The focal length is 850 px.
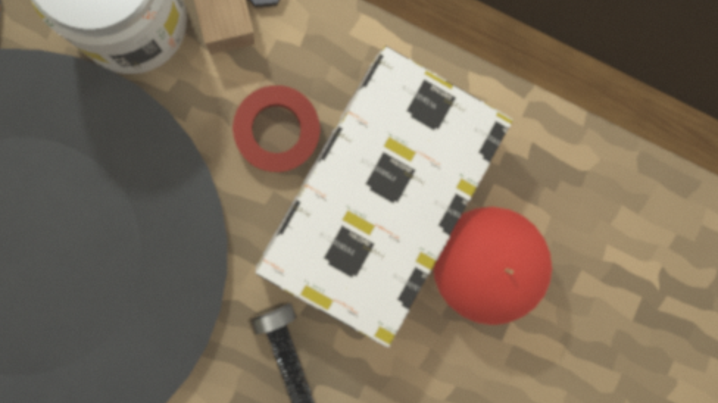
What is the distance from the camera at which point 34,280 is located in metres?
0.550

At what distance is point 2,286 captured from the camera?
21.56 inches

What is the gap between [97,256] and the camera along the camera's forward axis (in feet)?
1.817

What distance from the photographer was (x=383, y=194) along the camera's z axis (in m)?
0.515

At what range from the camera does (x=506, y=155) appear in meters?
0.586

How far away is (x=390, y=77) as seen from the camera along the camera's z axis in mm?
515

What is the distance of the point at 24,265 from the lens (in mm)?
549

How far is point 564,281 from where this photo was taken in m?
0.591

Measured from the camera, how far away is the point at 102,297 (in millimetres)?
554
